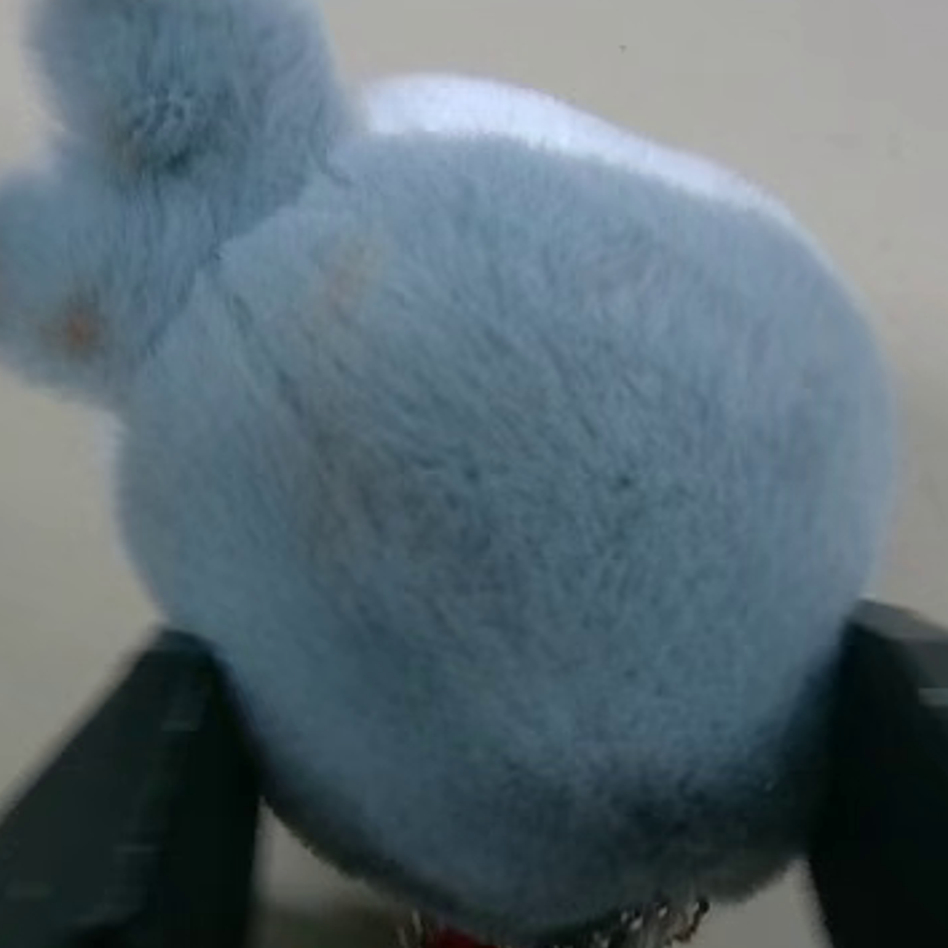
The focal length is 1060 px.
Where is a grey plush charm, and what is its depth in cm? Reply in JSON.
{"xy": [461, 491], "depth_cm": 7.2}
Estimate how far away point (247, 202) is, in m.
0.08
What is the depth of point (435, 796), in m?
0.08
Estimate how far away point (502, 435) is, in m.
0.07
